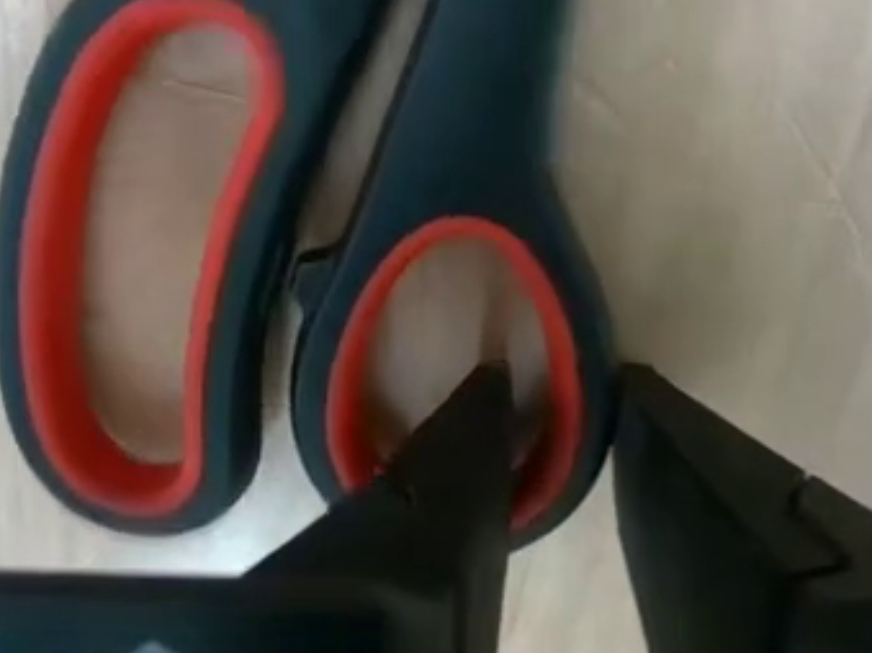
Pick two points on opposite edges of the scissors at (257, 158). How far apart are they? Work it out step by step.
Physical size: about 5.3 cm
Edge pixels: (8, 153), (545, 165)
Size in pixels = sqrt((545 - 8)^2 + (165 - 153)^2) = 537 px
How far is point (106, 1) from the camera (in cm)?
7.7
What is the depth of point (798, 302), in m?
0.09
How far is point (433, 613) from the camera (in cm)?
4.9
